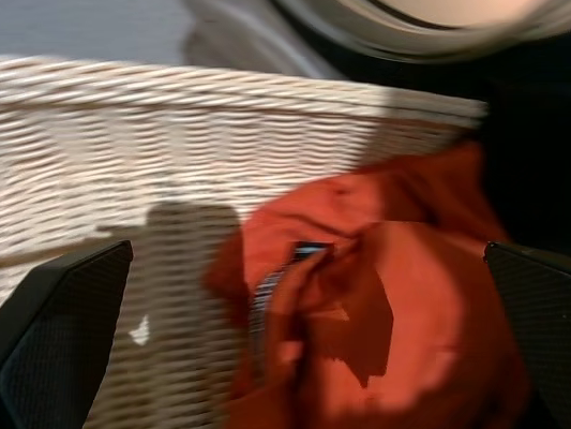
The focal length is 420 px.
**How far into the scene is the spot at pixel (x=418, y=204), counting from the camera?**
About 8.9 in

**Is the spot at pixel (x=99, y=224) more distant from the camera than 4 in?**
Yes

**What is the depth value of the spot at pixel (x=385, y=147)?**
About 9.0 in

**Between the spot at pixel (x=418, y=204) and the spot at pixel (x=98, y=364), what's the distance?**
About 7.1 in

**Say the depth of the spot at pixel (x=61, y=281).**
About 3.0 in

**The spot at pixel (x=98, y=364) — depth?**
About 3.5 in

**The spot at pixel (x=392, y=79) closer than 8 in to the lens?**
No

